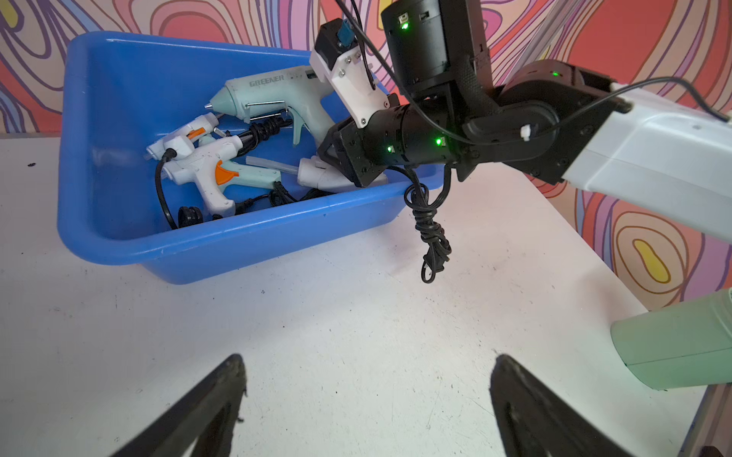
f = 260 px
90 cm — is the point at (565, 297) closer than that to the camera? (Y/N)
Y
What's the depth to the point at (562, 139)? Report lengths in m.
0.186 m
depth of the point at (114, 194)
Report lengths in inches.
9.4 in
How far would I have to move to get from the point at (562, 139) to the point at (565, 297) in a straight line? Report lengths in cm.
40.9 cm
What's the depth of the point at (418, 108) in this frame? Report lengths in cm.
22.7 cm
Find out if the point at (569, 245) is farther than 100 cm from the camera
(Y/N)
N
